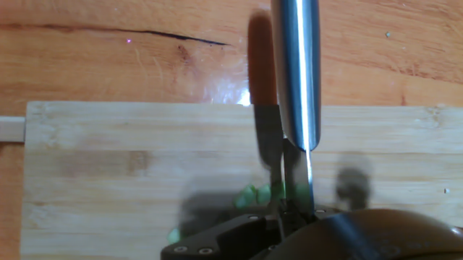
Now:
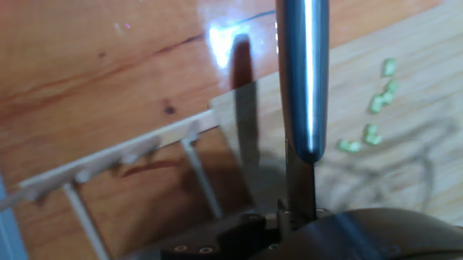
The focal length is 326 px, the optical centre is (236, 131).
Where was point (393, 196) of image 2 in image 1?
out of view
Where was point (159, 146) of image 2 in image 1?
out of view
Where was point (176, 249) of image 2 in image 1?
on the gripper
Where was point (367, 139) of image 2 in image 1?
hidden
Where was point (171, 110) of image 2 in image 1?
out of view
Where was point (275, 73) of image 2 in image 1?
[125, 105]
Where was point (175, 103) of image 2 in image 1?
out of view
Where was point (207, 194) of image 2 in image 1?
out of view
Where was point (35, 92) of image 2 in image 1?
out of view
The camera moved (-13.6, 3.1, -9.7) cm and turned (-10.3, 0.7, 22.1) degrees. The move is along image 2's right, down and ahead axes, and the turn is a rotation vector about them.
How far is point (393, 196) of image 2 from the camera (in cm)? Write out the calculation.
Match in image 1: out of view, so can't triangulate
Estimated depth ≈ 35.8 cm
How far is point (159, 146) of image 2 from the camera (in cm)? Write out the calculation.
Match in image 1: out of view, so can't triangulate
Estimated depth ≈ 34.4 cm
